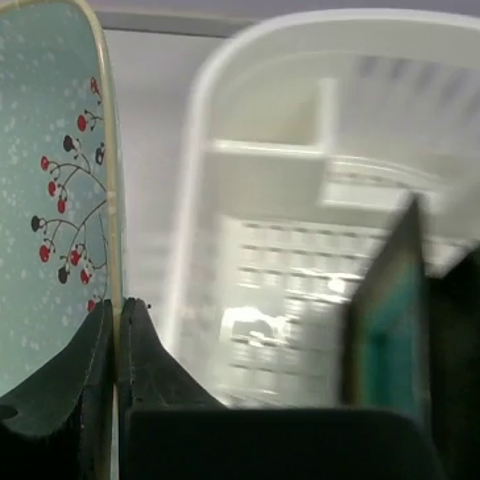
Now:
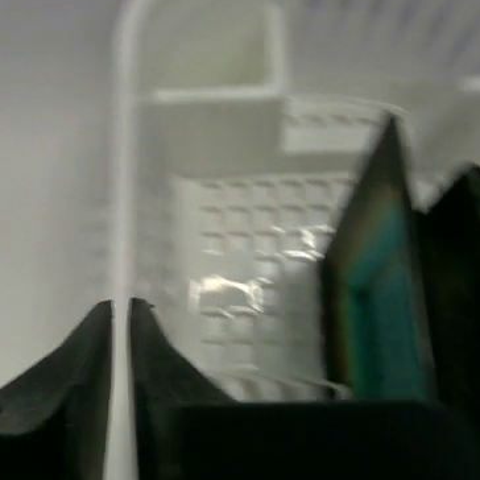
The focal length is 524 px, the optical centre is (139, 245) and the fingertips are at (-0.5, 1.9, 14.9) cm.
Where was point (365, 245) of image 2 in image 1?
[387, 296]
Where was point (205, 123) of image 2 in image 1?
[255, 171]
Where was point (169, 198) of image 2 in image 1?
[214, 232]
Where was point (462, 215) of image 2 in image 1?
[470, 286]
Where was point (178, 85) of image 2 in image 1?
[238, 139]
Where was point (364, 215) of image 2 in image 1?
[387, 270]
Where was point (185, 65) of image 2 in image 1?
[245, 120]
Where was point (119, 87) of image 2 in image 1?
[190, 133]
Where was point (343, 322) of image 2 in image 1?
[359, 362]
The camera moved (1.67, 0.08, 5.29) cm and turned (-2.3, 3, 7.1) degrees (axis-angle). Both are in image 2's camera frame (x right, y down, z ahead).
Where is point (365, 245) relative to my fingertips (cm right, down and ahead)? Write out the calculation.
Match in image 1: (387, 296)
Lens distortion: small
Without the rotation = (387, 296) rotated by (2.3, -3, -7.1) degrees = (357, 245)
Shift in x = 357 - 365 = -8 px, too small to triangulate
Estimated depth ≈ 28.6 cm
Right of the camera ≈ 12.5 cm
Down from the camera ≈ 0.0 cm
Offset = (right, down, depth) - fingertips = (12.5, 0.0, 28.6) - (-0.5, 1.9, 14.9) = (13.0, -1.9, 13.7) cm
Between the fingers? no
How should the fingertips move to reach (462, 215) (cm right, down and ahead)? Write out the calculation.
Match in image 1: (470, 286)
Lens distortion: small
Without the rotation = (470, 286) rotated by (2.3, -3, -7.1) degrees = (434, 226)
Shift in x = 434 - 462 = -28 px
Pixels from centre = 434 - 139 = 295 px
Depth = (focal length · move right - pixels from centre · move ahead) / shift = (524 · 1.67 - 295 · 5.29) / (-28) = (875.08 - 1560.55) / (-28) = -685.47 / (-28) = 24.5 cm
Right of the camera ≈ 15.3 cm
Down from the camera ≈ -1.4 cm
Offset = (right, down, depth) - fingertips = (15.3, -1.4, 24.5) - (-0.5, 1.9, 14.9) = (15.8, -3.3, 9.6) cm
Between the fingers? no
